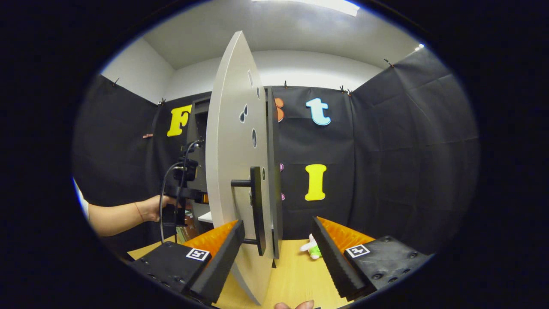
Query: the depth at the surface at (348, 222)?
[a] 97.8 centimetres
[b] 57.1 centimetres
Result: [a]
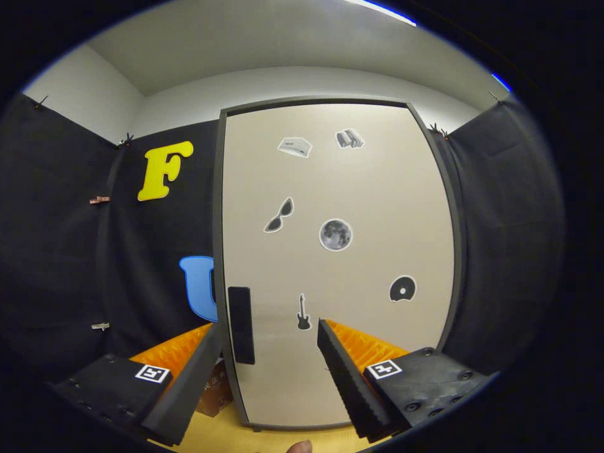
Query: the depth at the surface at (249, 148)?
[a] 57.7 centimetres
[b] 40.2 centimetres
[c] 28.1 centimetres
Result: [c]
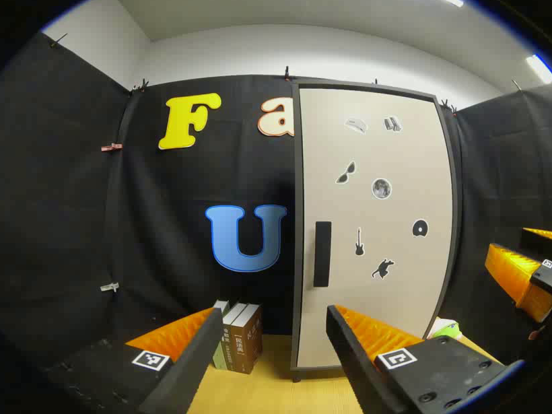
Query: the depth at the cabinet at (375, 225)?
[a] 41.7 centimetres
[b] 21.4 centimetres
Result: [a]
